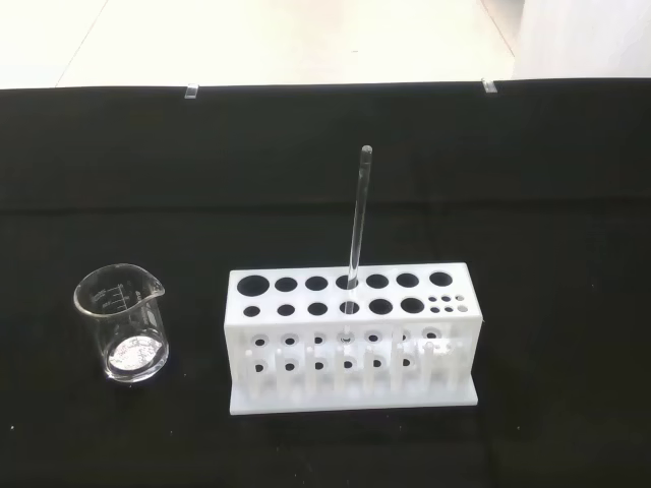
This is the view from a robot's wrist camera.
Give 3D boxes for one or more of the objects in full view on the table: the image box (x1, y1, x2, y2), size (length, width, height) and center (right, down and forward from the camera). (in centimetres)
- white test tube rack: [225, 263, 482, 415]; [22.5, 9.7, 9.1]; [2.5, 9.0, 58.5] cm
- clear glass beaker: [73, 263, 169, 383]; [6.9, 6.8, 9.3]; [-19.1, 7.7, 60.0] cm

